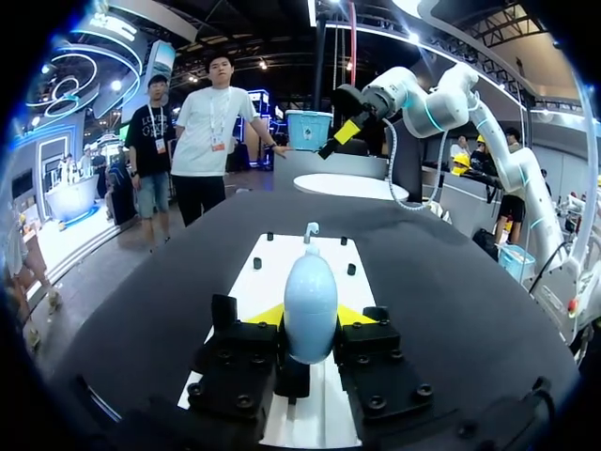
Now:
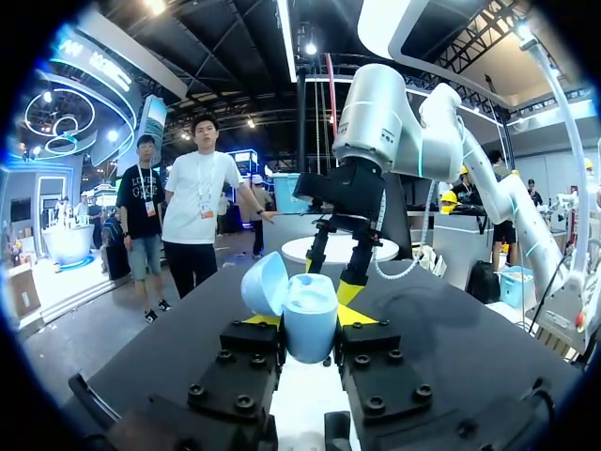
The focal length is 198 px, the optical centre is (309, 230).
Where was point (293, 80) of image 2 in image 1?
[312, 24]
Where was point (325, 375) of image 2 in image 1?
[348, 283]
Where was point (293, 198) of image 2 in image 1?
[306, 135]
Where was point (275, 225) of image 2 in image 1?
[287, 159]
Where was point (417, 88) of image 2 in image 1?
[443, 50]
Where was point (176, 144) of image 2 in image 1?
[182, 87]
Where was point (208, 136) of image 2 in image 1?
[223, 71]
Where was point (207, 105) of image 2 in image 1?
[216, 48]
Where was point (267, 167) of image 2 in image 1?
[277, 108]
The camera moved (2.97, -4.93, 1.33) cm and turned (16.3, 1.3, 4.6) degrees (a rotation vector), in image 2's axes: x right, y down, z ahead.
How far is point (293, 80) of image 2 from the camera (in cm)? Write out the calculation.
Match in image 1: (312, 24)
Lens distortion: too large to triangulate
Depth by eye ≈ 258.4 cm
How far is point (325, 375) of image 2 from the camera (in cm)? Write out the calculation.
Match in image 1: (348, 283)
Lens distortion: too large to triangulate
Depth by eye ≈ 18.5 cm
